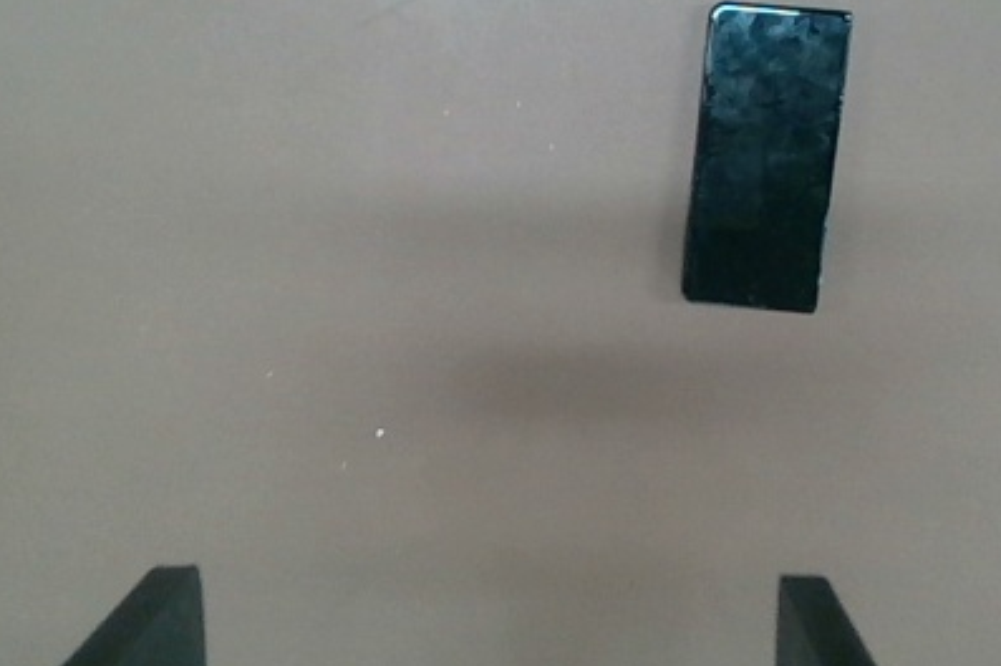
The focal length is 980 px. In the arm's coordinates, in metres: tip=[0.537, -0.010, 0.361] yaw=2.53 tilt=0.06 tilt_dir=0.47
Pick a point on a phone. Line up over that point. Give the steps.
Phone: at (772, 59)
Where the gripper would land: (557, 235)
Offset right in the picture ≈ 0.111 m
Offset up in the picture ≈ 0.091 m
Picture right, in the arm's axes = (cos(yaw), sin(yaw)) = (cos(2.53), sin(2.53)) = (-0.819, 0.574)
Picture up, in the arm's axes = (-sin(yaw), cos(yaw)) = (-0.574, -0.819)
Move = offset right × picture right + offset up × picture up = 0.111 × (-0.819, 0.574) + 0.091 × (-0.574, -0.819) = (-0.143, -0.011) m
Target = tip + move = (0.537, -0.010) + (-0.143, -0.011) = (0.394, -0.021) m
Length of the move = √((-0.143)² + (-0.011)²) = 0.143 m
Lined up before moving (within 0.02 m)? 0.143 ≥ 0.02, so no
